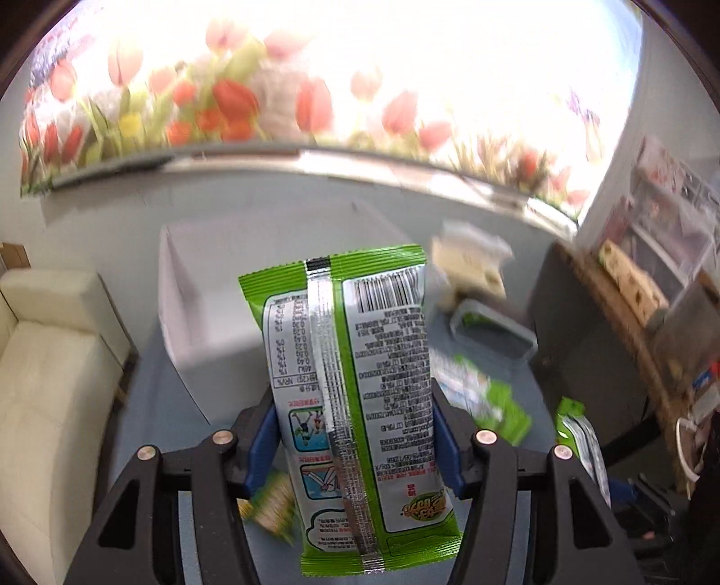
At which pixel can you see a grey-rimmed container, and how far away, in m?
(490, 324), 0.367 m

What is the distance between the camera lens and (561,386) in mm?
1117

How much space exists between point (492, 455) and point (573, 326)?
1.222 m

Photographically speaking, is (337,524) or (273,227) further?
(273,227)

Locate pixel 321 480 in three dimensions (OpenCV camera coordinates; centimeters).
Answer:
(-1.3, 6.2, 8.7)

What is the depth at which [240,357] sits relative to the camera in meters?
0.199

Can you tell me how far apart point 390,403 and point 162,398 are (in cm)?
28.5

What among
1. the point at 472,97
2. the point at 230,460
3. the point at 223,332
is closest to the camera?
the point at 230,460

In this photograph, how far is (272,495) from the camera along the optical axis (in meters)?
0.198

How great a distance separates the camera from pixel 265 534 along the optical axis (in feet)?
0.593

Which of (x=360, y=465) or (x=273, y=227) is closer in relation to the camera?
(x=360, y=465)

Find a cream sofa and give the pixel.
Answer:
(49,360)

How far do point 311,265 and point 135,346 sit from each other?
3.258 ft

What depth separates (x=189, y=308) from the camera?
33.5 cm

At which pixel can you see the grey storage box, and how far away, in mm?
[202, 315], 331 mm

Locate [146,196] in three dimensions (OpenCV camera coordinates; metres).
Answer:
(-0.432, -0.238, 0.413)

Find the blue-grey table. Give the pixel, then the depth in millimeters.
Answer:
(152,405), 236 millimeters

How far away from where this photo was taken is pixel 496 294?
389 millimetres

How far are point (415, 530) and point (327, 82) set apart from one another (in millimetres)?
508

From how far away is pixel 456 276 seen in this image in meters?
0.396

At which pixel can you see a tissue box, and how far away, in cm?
(473, 266), 40.8 cm

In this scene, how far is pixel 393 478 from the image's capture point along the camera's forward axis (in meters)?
0.085
